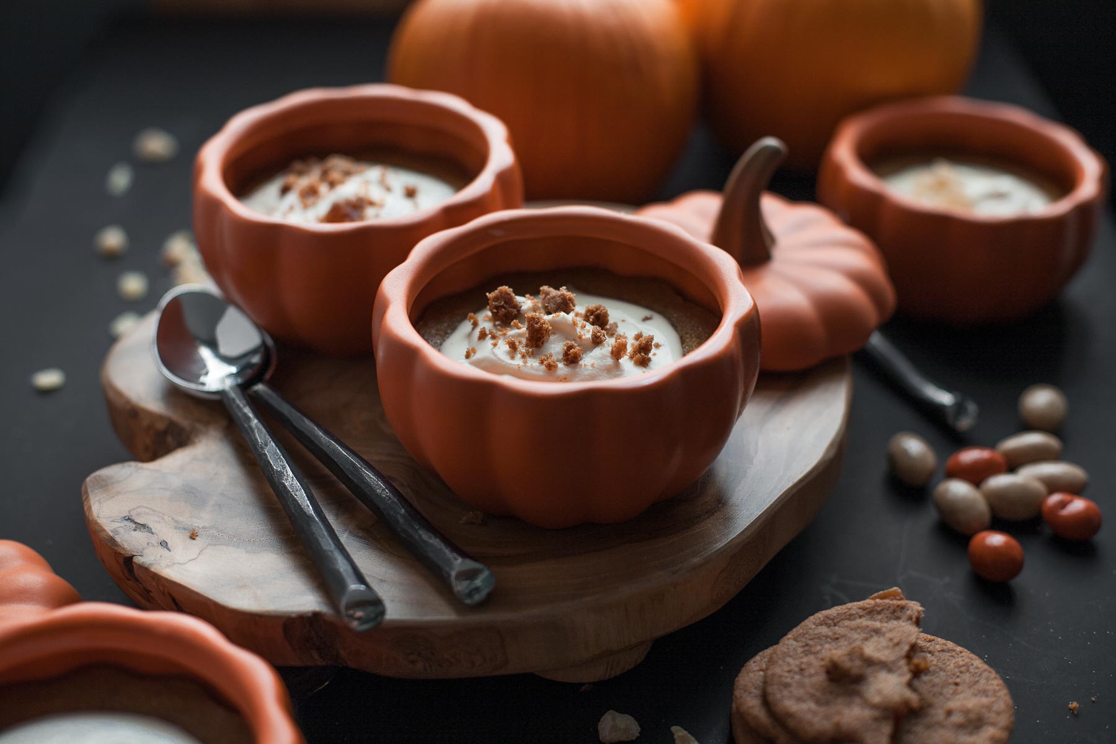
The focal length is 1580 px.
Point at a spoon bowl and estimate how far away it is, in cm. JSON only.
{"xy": [209, 343], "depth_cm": 51.1}
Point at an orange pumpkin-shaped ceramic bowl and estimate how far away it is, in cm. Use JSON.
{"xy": [563, 421], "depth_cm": 41.6}
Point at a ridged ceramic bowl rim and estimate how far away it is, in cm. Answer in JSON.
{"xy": [560, 227], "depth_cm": 48.0}
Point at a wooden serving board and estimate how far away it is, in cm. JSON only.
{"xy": [540, 573], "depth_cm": 43.3}
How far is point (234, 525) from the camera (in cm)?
45.1
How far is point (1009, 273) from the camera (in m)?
0.561
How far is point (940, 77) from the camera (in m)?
0.647
